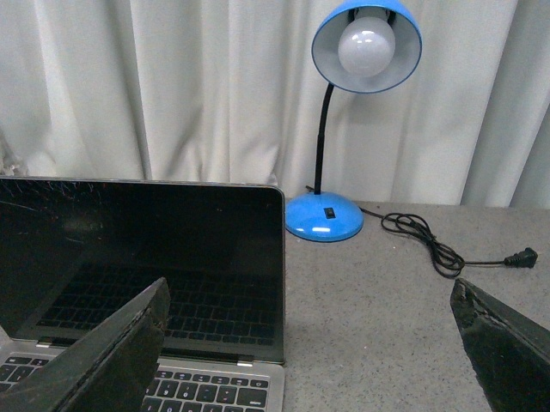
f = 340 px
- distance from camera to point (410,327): 39.6 cm
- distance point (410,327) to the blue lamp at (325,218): 21.4 cm
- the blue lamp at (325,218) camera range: 55.3 cm
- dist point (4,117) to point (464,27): 84.9 cm
